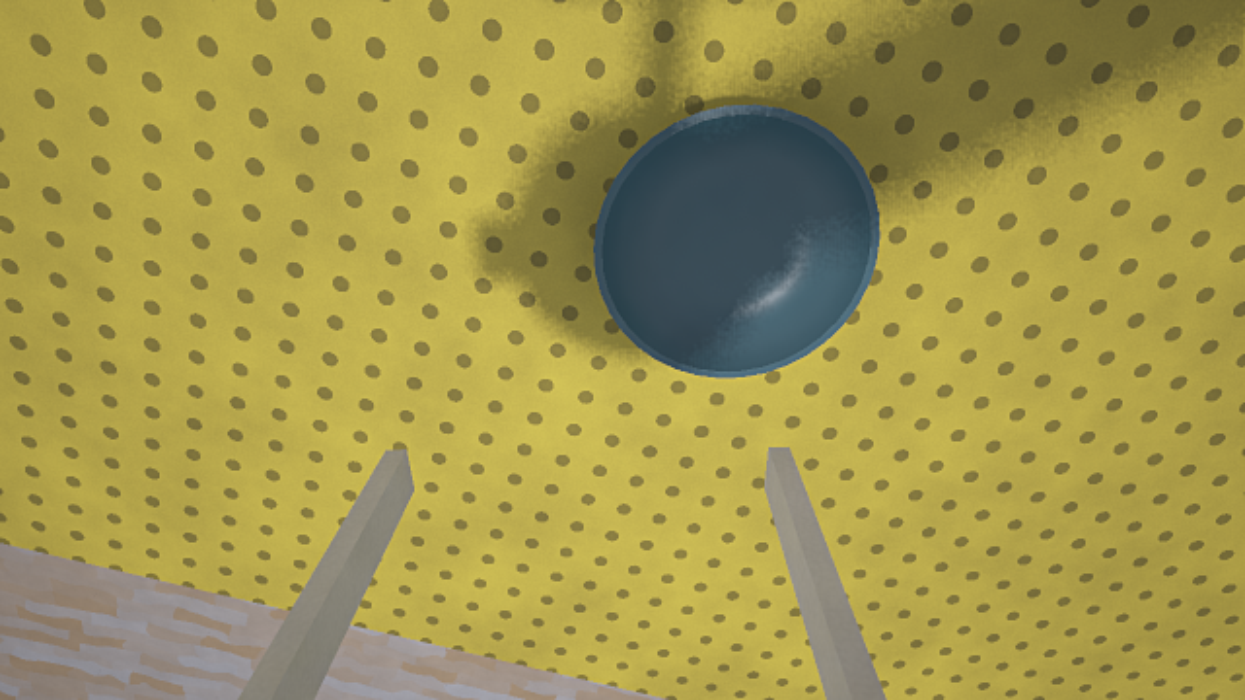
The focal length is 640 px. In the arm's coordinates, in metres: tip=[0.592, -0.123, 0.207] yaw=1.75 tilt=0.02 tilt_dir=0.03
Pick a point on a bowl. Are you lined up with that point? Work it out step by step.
Bowl: at (736, 242)
Where the gripper would land: (607, 277)
Error right in the image: about 0.049 m
Error up in the image: about 0.007 m
Image right, in the arm's axes = (cos(yaw), sin(yaw)) = (cos(1.75), sin(1.75)) = (-0.178, 0.984)
Image up, in the arm's axes = (-sin(yaw), cos(yaw)) = (-0.984, -0.178)
Move = error right * image right + error up * image up = 0.049 * (-0.178, 0.984) + 0.007 * (-0.984, -0.178) = (-0.016, 0.047) m
New position = tip + move = (0.592, -0.123) + (-0.016, 0.047) = (0.576, -0.076) m
Length of the move = sqrt((-0.016)^2 + 0.047^2) = 0.050 m
Lined up (within 0.02 m)? 0.050 >= 0.02, so no
